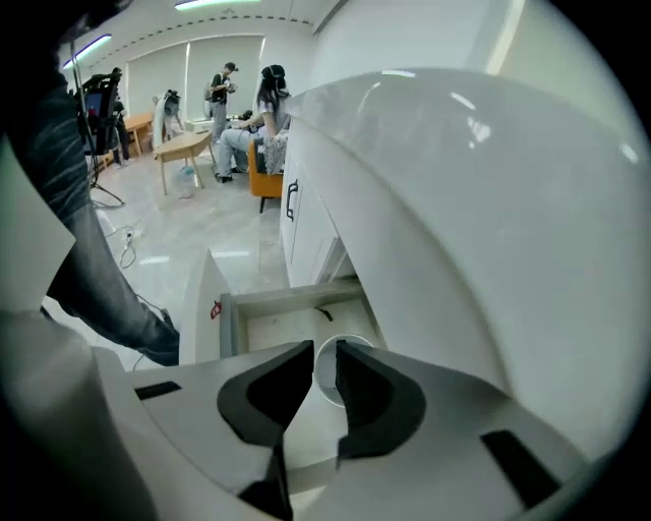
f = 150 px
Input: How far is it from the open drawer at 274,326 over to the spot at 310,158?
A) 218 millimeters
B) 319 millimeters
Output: B
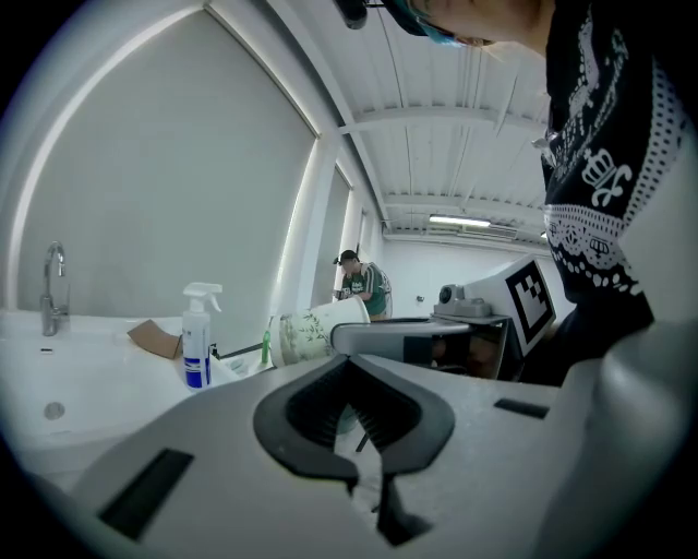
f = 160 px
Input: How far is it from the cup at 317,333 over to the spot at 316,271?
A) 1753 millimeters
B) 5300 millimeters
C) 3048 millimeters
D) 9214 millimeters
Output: A
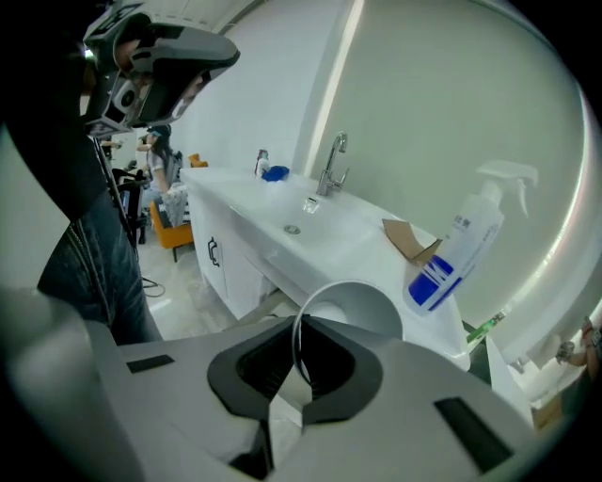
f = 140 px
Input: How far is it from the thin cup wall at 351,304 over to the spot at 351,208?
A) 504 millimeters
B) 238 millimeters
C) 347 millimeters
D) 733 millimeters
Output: A
